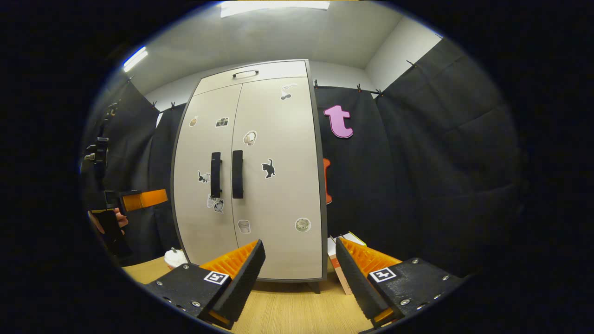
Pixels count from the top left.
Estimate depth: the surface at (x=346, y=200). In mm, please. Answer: 874mm.
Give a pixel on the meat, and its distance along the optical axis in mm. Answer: I can't find the meat in this picture.
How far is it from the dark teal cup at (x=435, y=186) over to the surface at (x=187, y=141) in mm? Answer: I can't see the dark teal cup here.
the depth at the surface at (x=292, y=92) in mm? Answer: 458mm.
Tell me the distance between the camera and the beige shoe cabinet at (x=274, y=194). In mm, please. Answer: 406mm.
